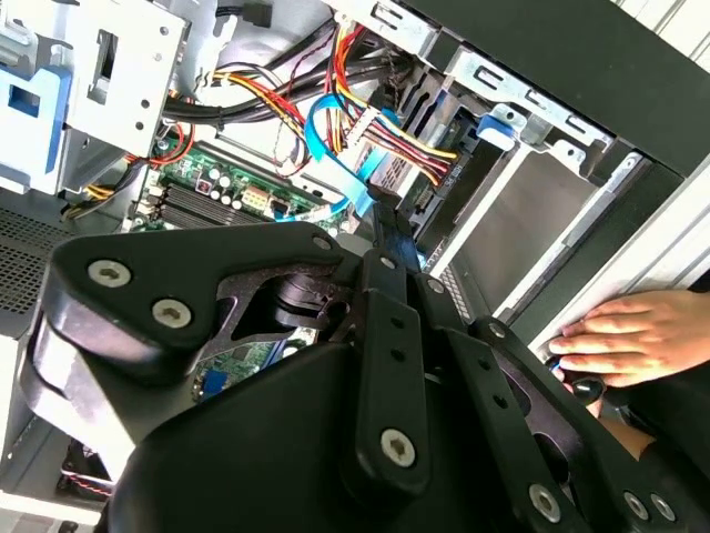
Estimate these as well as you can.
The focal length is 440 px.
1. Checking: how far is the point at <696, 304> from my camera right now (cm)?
42.8
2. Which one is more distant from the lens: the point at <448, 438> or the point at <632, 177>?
point at <632, 177>
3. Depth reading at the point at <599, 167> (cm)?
19.5
